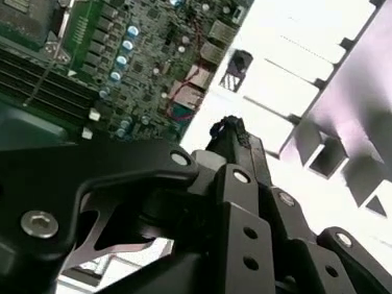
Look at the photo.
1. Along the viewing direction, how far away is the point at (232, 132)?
About 6.3 inches from the camera.
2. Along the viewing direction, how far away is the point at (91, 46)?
About 13.4 inches from the camera.
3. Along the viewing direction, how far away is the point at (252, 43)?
About 7.4 inches from the camera.
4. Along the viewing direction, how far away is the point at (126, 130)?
About 14.9 inches from the camera.
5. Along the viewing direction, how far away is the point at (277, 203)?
About 4.8 inches from the camera.
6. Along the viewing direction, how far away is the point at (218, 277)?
About 3.0 inches from the camera.
